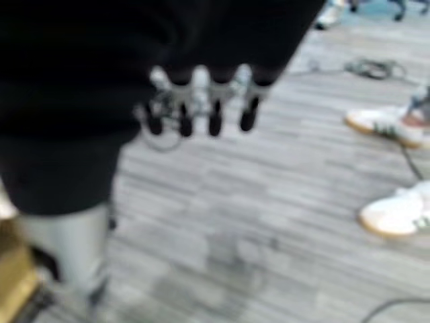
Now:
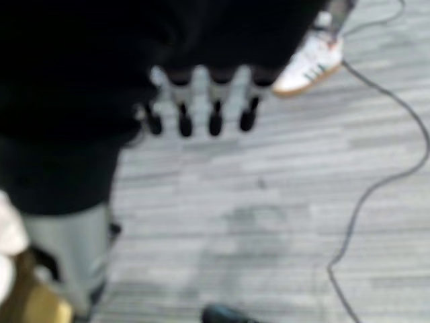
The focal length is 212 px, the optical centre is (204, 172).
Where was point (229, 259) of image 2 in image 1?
[208, 311]
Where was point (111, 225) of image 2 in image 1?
[108, 220]
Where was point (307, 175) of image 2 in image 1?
[326, 256]
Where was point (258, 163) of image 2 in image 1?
[278, 219]
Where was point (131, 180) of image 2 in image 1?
[147, 181]
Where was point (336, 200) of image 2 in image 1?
[350, 299]
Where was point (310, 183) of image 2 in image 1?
[326, 266]
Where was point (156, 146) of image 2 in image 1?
[184, 159]
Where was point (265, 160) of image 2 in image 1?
[286, 219]
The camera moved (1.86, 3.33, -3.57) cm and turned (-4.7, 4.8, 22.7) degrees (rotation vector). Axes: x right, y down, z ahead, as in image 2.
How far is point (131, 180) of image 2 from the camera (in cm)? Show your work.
Match in image 1: (147, 181)
Lens distortion: small
Corrected for the turn = (147, 181) rotated by (4.7, -4.8, -22.7) degrees = (133, 189)
Disparity in y = 189 - 180 = 9 px, too small to triangulate
Depth ≈ 76.7 cm
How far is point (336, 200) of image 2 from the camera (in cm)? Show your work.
Match in image 1: (350, 299)
Lens distortion: small
Corrected for the turn = (350, 299) rotated by (4.7, -4.8, -22.7) degrees = (352, 215)
Disparity in x = 352 - 336 = 16 px
Pixels from centre = 352 - 204 = 148 px
Depth = (focal length · move right - pixels from centre · move ahead) / disparity = (212 · 1.86 - 148 · (-3.57)) / 16 = (394.32 - (-528.36)) / 16 = 922.68 / 16 = 57.7 cm
